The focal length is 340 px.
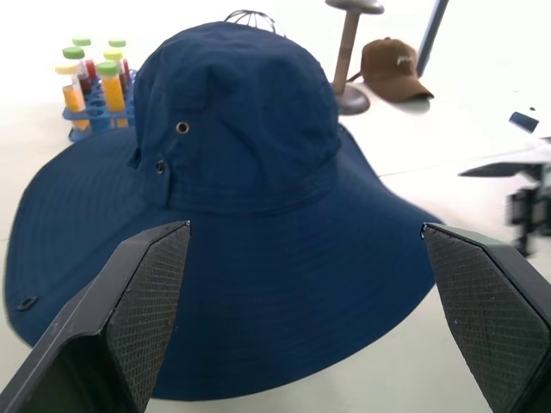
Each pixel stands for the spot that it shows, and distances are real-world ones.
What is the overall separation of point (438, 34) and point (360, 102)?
0.330 m

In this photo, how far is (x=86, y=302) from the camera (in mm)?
61

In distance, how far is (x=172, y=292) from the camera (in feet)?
0.296

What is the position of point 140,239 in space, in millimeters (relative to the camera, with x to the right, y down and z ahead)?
(-31, 7, 79)

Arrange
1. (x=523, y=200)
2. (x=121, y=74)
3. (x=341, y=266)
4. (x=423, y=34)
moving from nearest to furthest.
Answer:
(x=341, y=266)
(x=523, y=200)
(x=121, y=74)
(x=423, y=34)

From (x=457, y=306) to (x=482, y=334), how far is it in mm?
11

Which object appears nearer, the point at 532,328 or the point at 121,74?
the point at 532,328

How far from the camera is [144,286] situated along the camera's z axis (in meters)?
0.071

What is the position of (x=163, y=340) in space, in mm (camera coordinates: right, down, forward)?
(-27, 32, 81)

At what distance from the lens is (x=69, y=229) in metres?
0.188

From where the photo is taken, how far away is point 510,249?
7.6 cm

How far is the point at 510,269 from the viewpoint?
0.070 metres

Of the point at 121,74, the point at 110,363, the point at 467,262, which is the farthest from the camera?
the point at 121,74

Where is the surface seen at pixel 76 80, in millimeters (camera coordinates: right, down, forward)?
(-245, -157, 412)

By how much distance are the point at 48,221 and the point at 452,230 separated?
20.7 cm

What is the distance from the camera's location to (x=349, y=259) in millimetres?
186

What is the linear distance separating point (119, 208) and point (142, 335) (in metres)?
0.135

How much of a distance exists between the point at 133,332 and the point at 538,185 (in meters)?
0.343

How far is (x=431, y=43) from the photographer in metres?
0.729

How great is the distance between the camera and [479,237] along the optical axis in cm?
8.3

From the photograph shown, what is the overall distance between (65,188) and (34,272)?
5.9cm

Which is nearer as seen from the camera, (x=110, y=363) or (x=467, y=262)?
(x=110, y=363)

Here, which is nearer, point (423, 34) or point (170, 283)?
point (170, 283)
